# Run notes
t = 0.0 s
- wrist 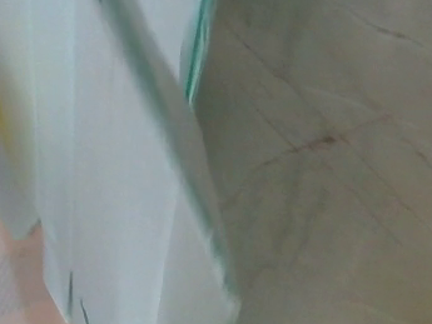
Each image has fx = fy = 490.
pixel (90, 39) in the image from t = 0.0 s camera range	6.4 inches.
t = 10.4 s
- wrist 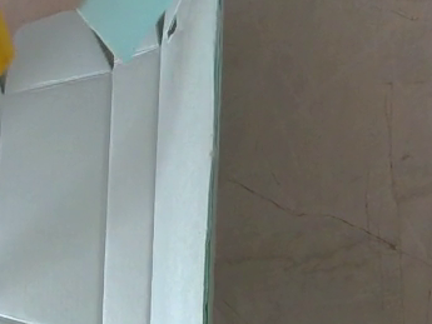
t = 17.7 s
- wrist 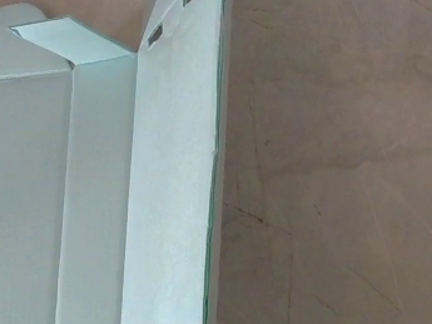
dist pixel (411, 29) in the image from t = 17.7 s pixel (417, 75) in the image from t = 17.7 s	0.7 inches.
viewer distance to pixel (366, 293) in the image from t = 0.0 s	3.9 inches.
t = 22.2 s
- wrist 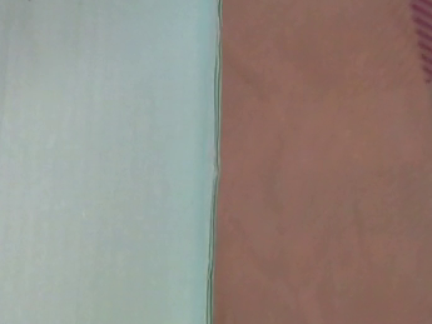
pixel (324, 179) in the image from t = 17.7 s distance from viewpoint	7.6 inches.
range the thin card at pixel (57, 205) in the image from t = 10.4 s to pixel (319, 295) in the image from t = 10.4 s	5.7 inches.
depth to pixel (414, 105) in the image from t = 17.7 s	7.3 inches.
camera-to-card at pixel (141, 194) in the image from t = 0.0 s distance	6.2 inches.
